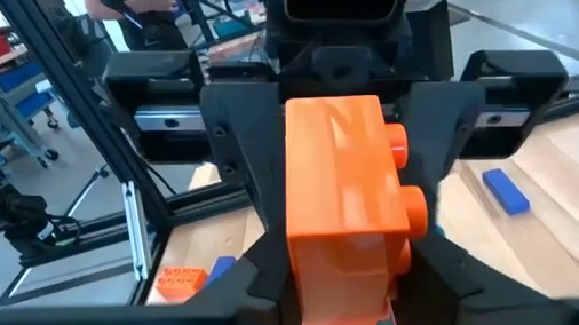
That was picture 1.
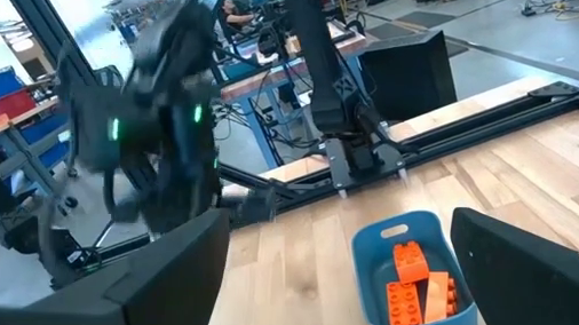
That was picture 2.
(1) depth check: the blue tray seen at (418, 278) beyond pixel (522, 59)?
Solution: No
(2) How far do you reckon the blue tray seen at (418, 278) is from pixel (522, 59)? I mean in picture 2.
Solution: Estimated: 3180 mm.
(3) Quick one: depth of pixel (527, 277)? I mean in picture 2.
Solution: I'd say 74 mm.
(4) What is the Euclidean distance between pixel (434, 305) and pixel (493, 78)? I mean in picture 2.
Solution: ~2907 mm
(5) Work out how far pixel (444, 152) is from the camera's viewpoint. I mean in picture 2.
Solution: That's 609 mm.
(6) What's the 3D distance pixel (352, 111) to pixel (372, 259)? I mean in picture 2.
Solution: Straight line: 247 mm.
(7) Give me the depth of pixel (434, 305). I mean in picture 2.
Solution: Estimated at 342 mm.
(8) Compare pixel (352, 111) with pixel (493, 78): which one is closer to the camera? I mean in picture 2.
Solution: Pixel (352, 111) is nearer.
